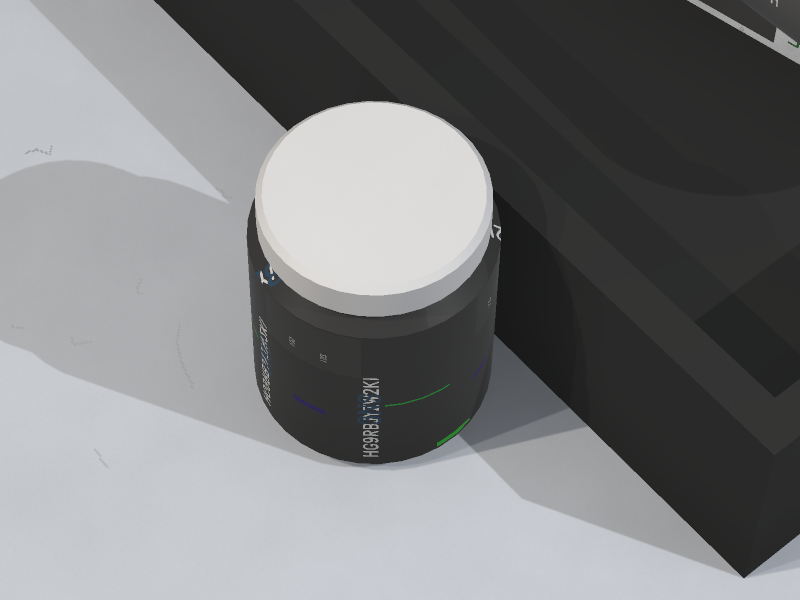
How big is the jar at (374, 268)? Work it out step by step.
Physical span: about 11.5 cm
Edges: (374, 101), (374, 463)
Apparent span = 463 - 101 = 362 px
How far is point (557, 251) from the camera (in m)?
0.822
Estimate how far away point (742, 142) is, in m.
0.933
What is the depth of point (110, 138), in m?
0.935
